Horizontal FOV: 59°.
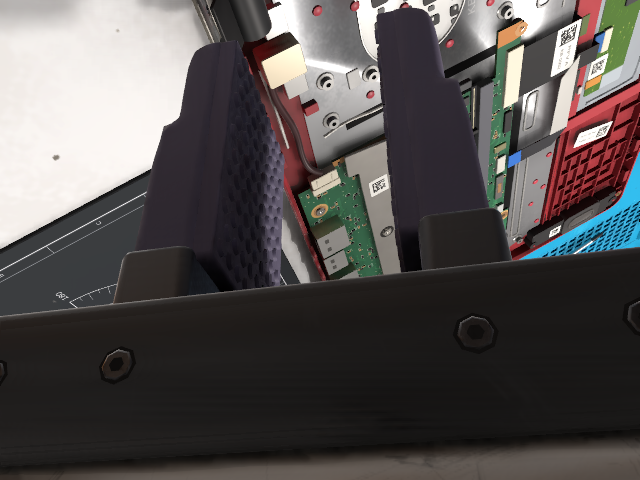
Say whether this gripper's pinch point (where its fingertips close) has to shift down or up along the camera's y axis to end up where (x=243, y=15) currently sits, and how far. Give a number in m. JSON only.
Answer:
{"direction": "up", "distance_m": 0.031}

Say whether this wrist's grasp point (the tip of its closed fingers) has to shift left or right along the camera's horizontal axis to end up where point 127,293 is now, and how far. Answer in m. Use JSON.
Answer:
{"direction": "left", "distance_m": 0.029}

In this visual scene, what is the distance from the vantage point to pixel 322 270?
0.963ft

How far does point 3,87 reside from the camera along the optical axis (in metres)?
0.162

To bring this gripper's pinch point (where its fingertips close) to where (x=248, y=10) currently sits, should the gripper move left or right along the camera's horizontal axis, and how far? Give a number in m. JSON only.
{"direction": "left", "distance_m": 0.021}

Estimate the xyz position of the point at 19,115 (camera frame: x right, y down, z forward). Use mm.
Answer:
(-91, -38, 170)

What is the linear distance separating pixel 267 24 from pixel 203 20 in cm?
2.6

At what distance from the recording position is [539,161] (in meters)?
0.310

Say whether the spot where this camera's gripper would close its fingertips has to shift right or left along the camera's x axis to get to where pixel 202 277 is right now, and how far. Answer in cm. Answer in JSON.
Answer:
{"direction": "left", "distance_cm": 1.9}

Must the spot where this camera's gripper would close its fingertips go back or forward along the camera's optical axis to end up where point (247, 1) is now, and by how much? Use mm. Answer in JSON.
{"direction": "forward", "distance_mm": 28}

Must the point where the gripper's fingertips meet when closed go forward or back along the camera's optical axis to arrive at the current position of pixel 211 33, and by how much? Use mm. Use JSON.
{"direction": "forward", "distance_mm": 20}

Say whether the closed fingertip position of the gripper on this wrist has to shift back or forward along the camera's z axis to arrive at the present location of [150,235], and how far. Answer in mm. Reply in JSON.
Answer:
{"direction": "back", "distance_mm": 38}

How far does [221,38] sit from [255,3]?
15 mm

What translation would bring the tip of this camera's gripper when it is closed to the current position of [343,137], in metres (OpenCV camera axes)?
(0.009, -0.009, 0.101)

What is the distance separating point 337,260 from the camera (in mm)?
275

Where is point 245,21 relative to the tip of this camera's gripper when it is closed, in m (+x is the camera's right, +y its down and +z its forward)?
(-0.022, -0.030, 0.033)

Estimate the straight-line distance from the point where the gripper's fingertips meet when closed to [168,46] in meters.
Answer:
0.074

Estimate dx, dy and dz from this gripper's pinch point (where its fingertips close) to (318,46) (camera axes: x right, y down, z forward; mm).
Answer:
(-1, -33, 64)

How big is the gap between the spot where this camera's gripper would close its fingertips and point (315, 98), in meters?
0.082
